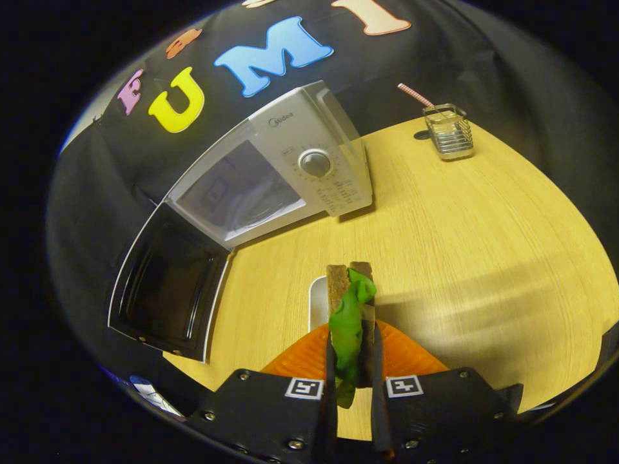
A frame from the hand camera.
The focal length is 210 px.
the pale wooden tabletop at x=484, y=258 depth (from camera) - 18.6 centimetres.
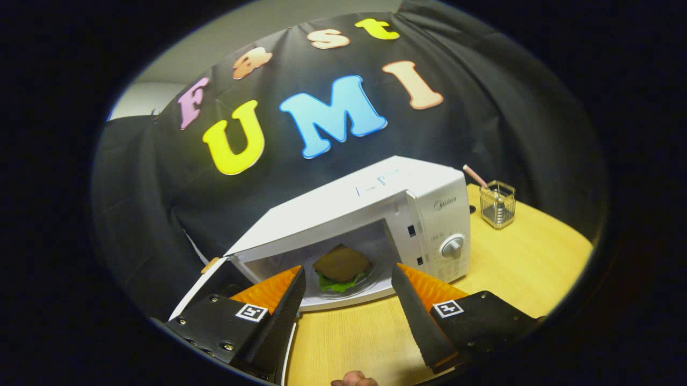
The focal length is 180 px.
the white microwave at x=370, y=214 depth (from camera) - 22.5 centimetres.
